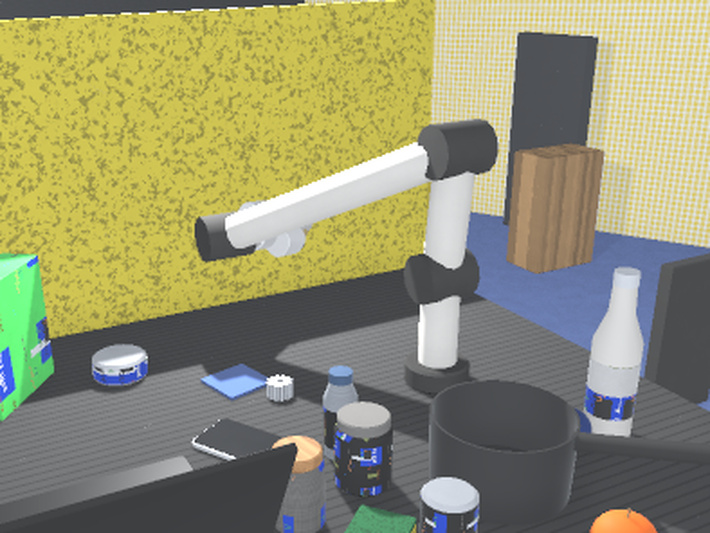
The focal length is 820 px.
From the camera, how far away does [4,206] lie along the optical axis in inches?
50.50

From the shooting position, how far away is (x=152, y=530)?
67.5cm

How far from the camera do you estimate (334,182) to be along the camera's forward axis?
1188 mm

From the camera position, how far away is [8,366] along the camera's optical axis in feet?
3.70

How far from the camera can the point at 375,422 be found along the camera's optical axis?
95.1 centimetres

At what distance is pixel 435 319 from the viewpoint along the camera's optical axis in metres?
1.20

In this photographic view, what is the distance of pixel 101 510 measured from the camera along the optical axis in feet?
2.03

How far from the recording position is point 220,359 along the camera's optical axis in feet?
4.32

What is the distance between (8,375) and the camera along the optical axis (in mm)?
1128

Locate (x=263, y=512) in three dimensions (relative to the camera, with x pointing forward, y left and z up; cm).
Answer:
(74.6, 8.3, -22.6)
